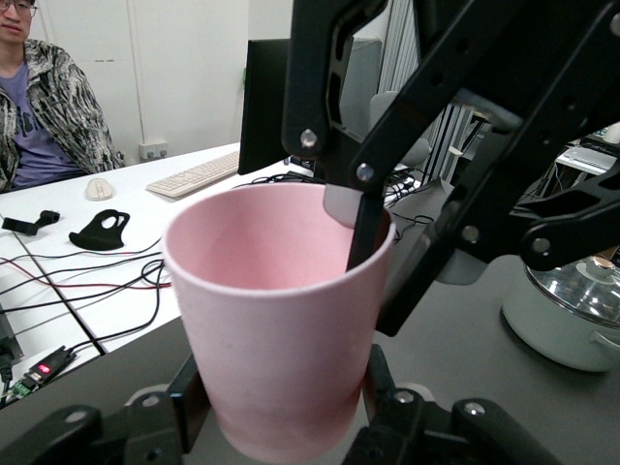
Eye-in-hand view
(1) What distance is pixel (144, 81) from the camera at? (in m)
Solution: That's 2.169 m.
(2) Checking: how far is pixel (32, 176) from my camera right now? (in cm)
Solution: Pixel (32, 176) sits about 135.0 cm away.
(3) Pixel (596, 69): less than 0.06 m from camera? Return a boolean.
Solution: False
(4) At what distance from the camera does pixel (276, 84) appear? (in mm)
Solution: Somewhere near 903 mm.
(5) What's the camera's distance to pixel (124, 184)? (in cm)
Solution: 113.9 cm.
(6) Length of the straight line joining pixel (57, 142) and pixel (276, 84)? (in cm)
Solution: approx 101.1 cm
